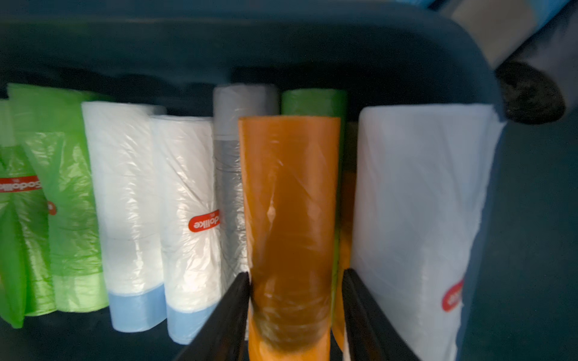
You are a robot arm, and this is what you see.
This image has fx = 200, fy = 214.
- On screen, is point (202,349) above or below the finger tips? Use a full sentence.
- In the image, point (202,349) is below the finger tips.
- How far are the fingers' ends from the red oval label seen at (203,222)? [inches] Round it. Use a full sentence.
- From the end effector fingertips to the red oval label seen at (203,222) it is 3 in.
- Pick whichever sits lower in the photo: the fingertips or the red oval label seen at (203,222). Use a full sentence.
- In the photo, the fingertips appear lower than the red oval label seen at (203,222).
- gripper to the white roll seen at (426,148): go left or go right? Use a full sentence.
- The white roll seen at (426,148) is positioned to the gripper's right.
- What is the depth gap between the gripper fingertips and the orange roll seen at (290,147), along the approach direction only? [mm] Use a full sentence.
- The remaining forward travel before the fingers are even with the orange roll seen at (290,147) is 6 mm.
